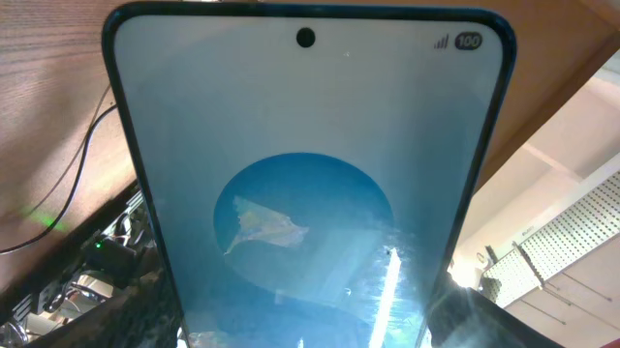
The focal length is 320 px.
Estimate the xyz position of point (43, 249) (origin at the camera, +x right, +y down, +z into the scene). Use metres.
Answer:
(-0.358, 0.101, 0.417)

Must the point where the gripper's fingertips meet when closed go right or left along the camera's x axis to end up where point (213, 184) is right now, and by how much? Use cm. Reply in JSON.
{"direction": "left", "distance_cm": 2.1}

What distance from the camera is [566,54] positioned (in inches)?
29.50

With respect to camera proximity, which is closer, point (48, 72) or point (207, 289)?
point (207, 289)

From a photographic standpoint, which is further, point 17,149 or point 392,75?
point 17,149

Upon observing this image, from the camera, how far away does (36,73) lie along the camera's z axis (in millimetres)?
261

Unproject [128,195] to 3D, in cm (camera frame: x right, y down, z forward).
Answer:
(-35.1, 4.1, 60.2)

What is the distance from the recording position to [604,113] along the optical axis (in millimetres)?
2008

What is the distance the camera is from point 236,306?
0.087m

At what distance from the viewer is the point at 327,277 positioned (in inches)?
3.33

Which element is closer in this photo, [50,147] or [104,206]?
[50,147]

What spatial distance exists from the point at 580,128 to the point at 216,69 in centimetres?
271.8

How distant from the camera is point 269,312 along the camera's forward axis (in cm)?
8.9

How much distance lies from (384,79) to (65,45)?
328 mm

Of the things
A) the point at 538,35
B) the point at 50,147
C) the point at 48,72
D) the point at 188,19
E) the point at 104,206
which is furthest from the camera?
the point at 538,35

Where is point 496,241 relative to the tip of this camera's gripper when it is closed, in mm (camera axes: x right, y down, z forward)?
(1676, 567, 2718)

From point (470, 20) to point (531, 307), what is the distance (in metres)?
2.821

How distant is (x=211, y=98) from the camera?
0.210 feet

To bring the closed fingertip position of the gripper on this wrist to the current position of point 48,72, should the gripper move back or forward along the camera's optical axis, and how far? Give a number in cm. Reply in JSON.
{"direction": "forward", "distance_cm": 17.7}

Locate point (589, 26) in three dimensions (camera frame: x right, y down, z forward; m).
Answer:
(0.643, -0.342, 0.719)

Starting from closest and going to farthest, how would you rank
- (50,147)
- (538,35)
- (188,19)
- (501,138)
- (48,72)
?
(188,19), (48,72), (50,147), (538,35), (501,138)

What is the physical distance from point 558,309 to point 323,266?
2874 mm

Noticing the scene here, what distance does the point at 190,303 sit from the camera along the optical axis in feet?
0.287

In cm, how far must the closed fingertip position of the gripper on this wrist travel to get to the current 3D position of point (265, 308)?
1.4

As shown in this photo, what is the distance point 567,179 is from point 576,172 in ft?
0.772

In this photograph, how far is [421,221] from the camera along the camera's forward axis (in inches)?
3.00

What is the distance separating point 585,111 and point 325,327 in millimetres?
2659
